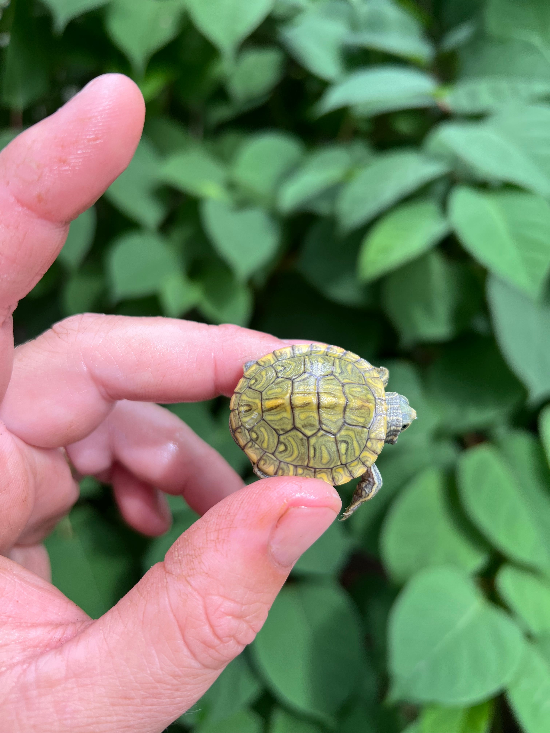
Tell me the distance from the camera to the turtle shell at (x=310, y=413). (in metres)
The turtle shell at (x=310, y=413) sits about 0.108 m away.
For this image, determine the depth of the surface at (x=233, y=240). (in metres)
0.135 m from the camera.
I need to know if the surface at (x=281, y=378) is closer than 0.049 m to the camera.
nope
